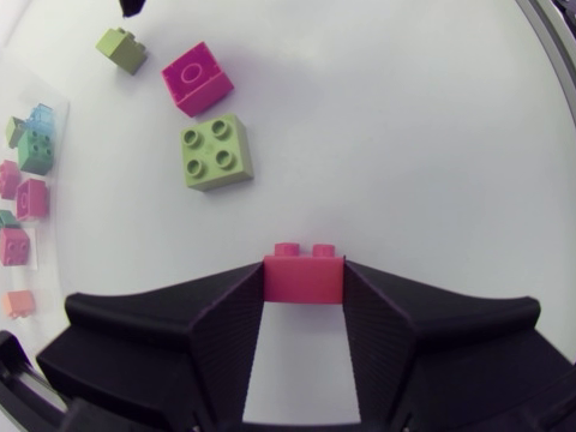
The point at x=141, y=53 is how far from the camera? A rough figure will do. 6in.
what is distance between the point at x=273, y=37 and the red brick at x=304, y=270
A rough figure will do. 6in.
Which lies at the greater depth: the point at x=463, y=174 or the point at x=112, y=126? The point at x=112, y=126.
From the camera's viewpoint, is the red brick at x=304, y=270 closer in than the point at x=273, y=37? Reply YES or NO. YES.
the depth at the point at x=497, y=185? A rough figure will do. 5in.
